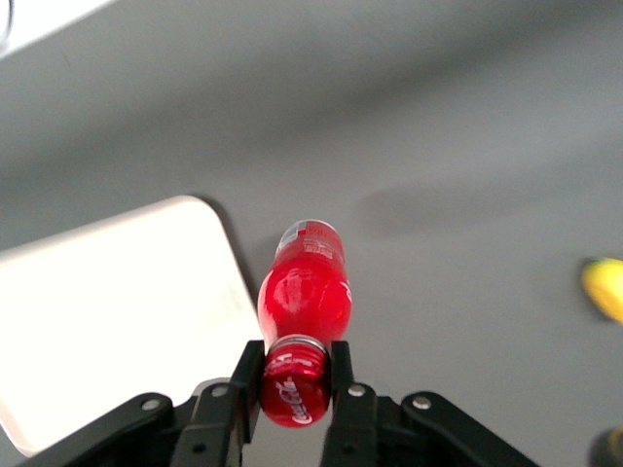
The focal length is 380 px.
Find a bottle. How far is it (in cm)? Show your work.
Pixel: (304, 301)
Endpoints: (260, 323), (348, 323)
Span in pixels = 348 - 260 = 88 px
Physical span ≈ 4.2 cm
Distance = focal length * physical span / span in pixels = 380 * 4.2 / 88 = 18.1 cm
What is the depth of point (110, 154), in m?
0.406
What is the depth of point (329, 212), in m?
0.414
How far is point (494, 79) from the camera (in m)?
0.377
